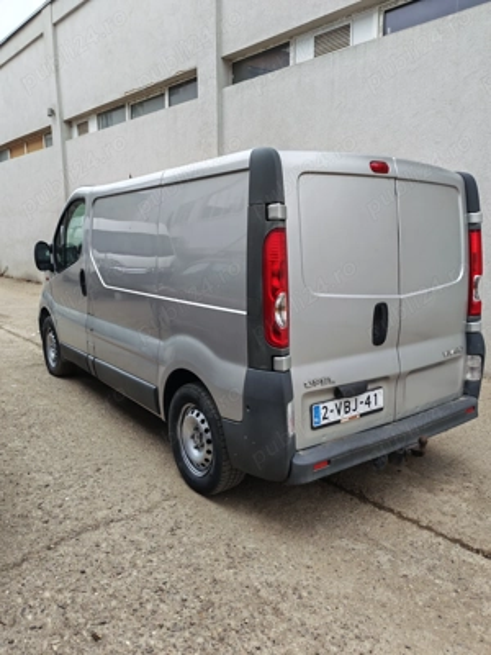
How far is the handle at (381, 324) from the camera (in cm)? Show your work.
Edge pixels: (381, 302), (378, 346)
True size: about 24.0 cm
Size in the image = sqrt((381 - 378)^2 + (346 - 302)^2) = 44 px
Focal length: about 510 px
Depth = focal length * true size / size in the image = 510 * 24.0 / 44 = 278.2 cm
